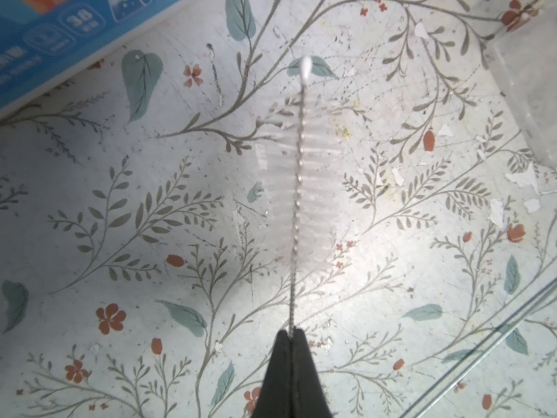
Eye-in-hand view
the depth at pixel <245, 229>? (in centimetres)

I'd estimate 13.4 cm.

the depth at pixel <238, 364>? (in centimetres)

I'd estimate 14.2 cm.

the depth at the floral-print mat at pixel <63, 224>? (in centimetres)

I'd estimate 13.0 cm.

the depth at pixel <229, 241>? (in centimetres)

I'd estimate 13.4 cm.

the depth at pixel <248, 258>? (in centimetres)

I'd estimate 13.6 cm.

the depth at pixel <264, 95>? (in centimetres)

I'd estimate 12.6 cm.

